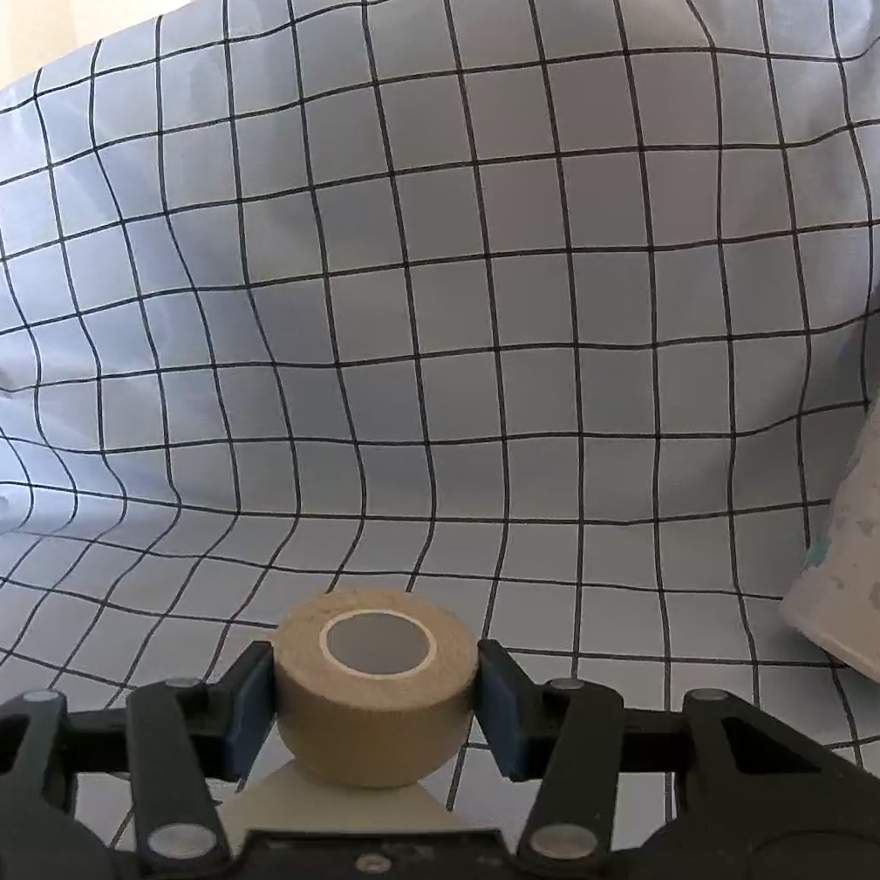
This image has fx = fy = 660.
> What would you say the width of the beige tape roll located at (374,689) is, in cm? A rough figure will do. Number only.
4
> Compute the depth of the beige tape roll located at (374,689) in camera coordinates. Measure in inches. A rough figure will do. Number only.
5
